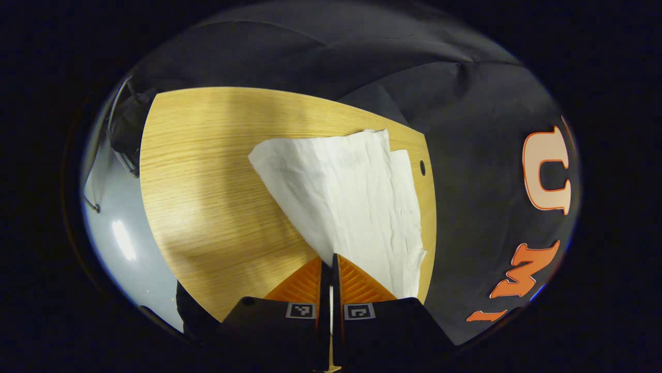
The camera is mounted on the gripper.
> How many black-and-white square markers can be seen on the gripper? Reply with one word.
Two
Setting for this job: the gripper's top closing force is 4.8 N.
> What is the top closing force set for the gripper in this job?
4.8 N
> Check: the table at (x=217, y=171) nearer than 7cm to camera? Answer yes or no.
No.
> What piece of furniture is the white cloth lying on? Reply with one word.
Table
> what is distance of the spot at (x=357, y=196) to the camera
Somewhere near 23.8cm.
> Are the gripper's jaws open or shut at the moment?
The gripper is closed, or very nearly so.
